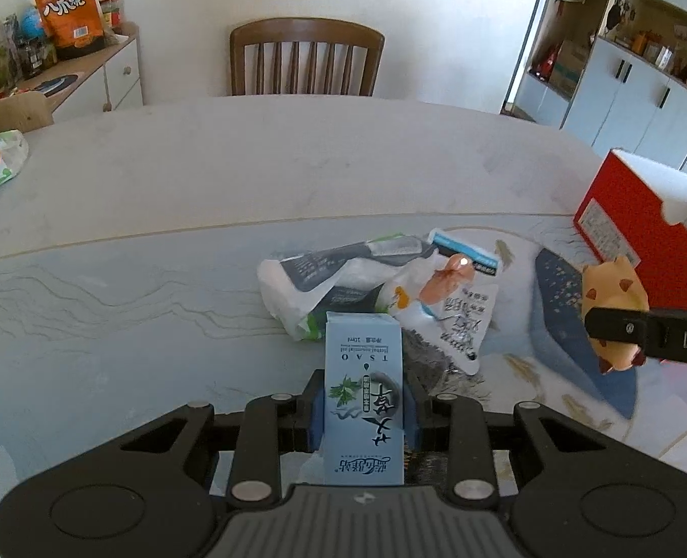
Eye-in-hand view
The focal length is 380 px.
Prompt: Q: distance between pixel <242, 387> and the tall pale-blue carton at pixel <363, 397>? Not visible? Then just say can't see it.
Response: 122 millimeters

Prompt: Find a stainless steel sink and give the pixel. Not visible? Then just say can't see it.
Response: can't see it

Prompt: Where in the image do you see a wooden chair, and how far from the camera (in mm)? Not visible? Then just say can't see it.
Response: <307, 58>, 1027 millimeters

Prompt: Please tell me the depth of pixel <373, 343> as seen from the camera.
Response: 136 millimeters

